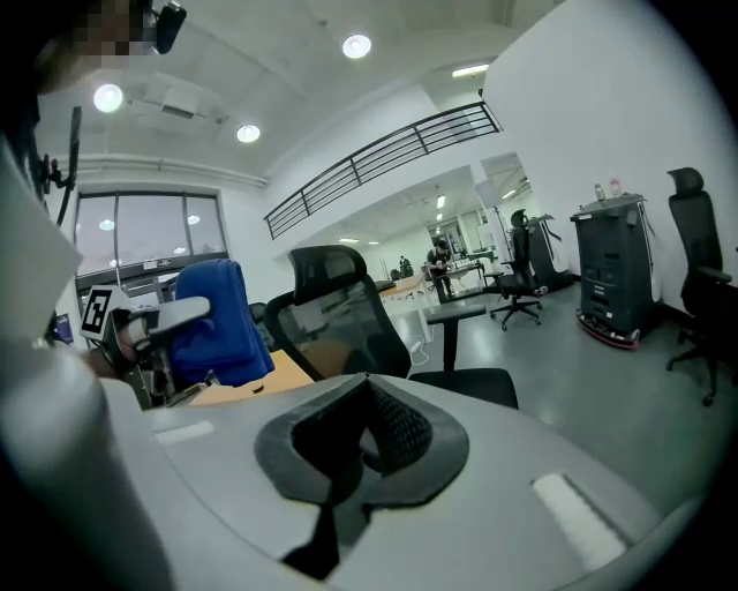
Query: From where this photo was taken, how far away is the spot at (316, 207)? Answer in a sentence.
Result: The spot at (316, 207) lies at roughly 4.03 m from the camera.
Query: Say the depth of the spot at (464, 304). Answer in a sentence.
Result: The distance from the camera to the spot at (464, 304) is 2.84 m.
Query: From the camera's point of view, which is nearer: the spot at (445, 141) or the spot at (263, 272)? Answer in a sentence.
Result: From the camera's viewpoint, the closer of the spot at (445, 141) and the spot at (263, 272) is the spot at (445, 141).
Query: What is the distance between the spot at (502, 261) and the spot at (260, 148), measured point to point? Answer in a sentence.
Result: The vector from the spot at (502, 261) to the spot at (260, 148) has a length of 6.24 m.
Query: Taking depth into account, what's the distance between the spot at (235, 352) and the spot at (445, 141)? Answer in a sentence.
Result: The actual distance between the spot at (235, 352) and the spot at (445, 141) is close to 4.28 m.
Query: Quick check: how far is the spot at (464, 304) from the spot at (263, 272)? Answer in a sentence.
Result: As the crow flies, the spot at (464, 304) to the spot at (263, 272) is 4.88 m.
